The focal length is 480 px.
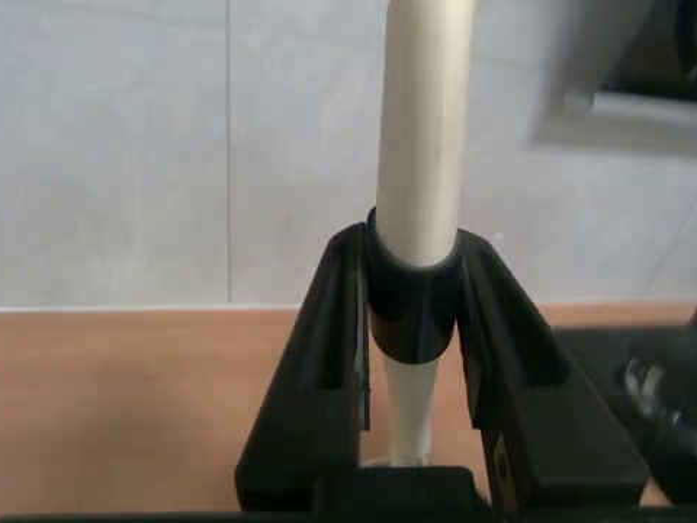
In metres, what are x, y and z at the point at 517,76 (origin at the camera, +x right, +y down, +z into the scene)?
(0.215, -0.235, 0.583)

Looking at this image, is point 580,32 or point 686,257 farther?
point 686,257

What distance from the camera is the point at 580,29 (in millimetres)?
554

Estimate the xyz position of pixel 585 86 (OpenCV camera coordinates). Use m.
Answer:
(0.307, -0.226, 0.586)

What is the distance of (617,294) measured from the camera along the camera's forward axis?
0.793m

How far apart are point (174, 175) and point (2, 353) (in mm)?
292

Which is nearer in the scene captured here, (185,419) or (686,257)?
(185,419)

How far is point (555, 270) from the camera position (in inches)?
30.24

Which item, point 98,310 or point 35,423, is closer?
point 35,423

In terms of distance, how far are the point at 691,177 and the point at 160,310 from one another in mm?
795

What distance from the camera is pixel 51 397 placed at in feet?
1.747

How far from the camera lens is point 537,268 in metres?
0.767

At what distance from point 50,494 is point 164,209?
350 millimetres

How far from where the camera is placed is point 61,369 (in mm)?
566

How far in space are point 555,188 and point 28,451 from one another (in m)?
0.719

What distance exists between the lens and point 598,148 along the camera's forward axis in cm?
62.3

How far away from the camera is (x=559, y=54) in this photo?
0.567 metres

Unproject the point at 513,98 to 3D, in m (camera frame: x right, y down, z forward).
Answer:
(0.216, -0.213, 0.600)

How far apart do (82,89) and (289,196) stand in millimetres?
271

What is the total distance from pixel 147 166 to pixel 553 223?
0.583 m

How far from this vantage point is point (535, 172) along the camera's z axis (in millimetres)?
664
